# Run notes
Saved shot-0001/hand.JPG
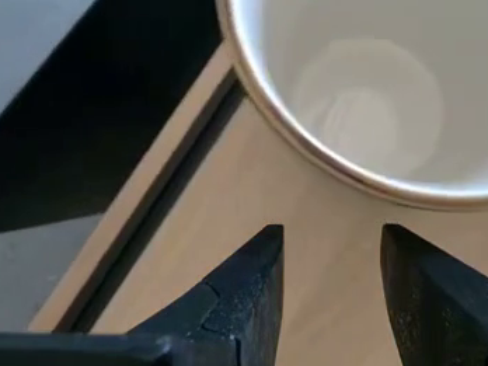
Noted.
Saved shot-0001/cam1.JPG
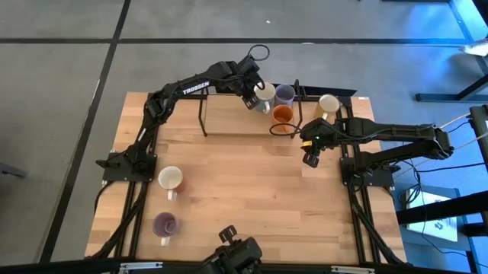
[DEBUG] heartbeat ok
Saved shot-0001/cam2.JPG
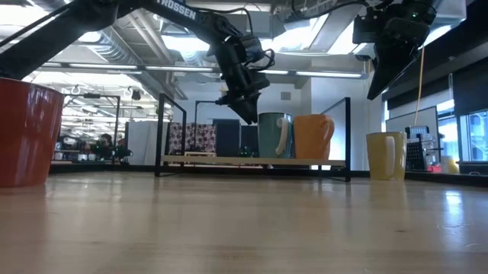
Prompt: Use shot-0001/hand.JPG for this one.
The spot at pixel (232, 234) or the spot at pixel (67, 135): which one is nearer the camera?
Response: spot at pixel (232, 234)

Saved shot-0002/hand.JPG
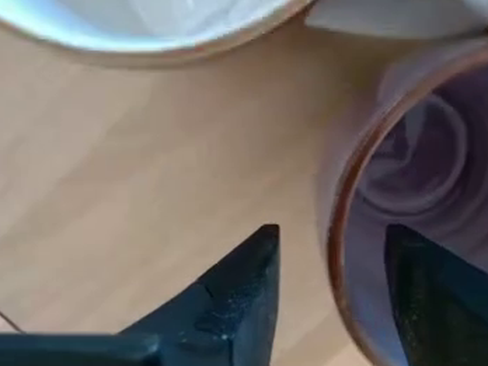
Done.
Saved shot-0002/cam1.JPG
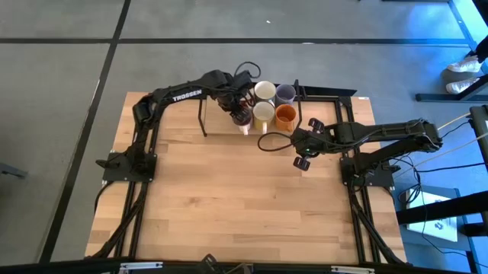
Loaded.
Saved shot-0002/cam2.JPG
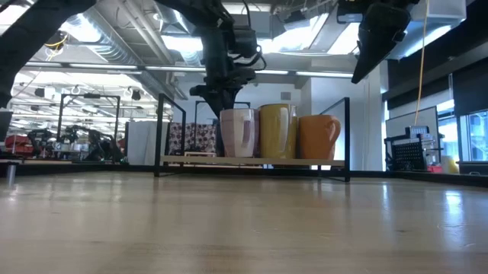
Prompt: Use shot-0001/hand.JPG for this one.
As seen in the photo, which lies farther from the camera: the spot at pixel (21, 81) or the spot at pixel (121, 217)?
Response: spot at pixel (21, 81)

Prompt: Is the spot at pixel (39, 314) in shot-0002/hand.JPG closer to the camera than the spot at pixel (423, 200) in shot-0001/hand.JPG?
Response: no

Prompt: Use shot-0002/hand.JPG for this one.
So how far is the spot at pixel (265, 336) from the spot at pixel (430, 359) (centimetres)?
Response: 3

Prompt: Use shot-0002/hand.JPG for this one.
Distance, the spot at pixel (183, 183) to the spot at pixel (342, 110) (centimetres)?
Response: 8

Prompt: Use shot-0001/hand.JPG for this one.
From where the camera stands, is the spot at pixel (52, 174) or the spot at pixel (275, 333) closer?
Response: spot at pixel (275, 333)

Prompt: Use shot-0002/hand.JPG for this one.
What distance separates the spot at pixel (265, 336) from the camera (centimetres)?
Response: 8

